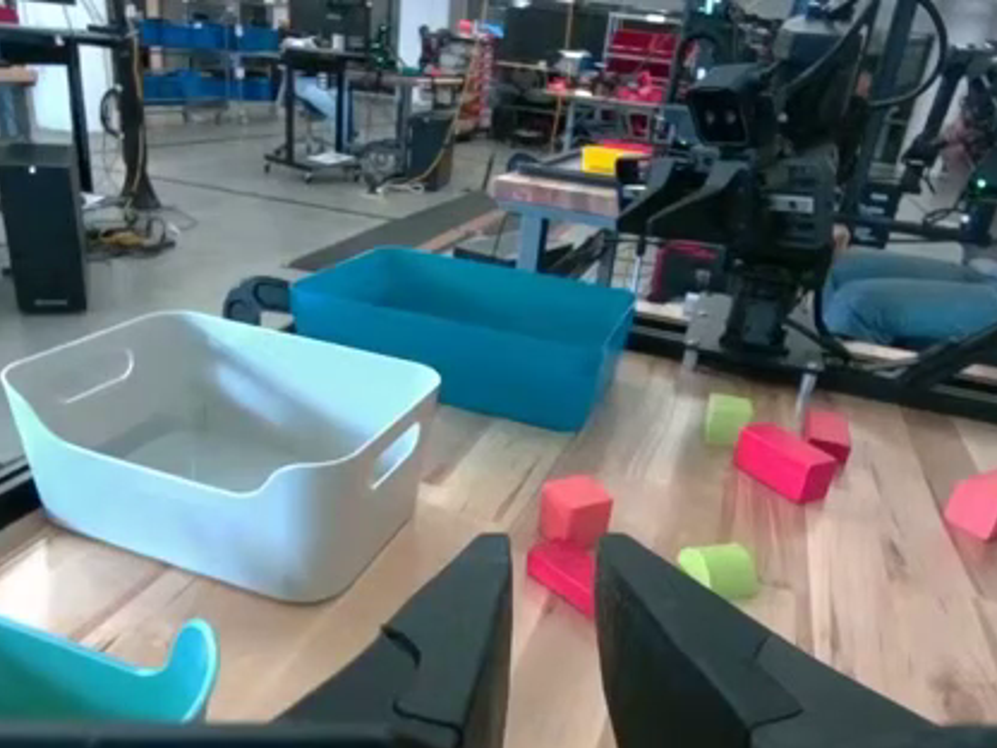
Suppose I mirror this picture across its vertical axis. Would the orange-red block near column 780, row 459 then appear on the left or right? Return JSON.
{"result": "left"}
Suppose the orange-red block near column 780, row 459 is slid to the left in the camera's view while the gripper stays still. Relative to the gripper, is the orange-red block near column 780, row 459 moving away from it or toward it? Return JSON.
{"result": "toward it"}
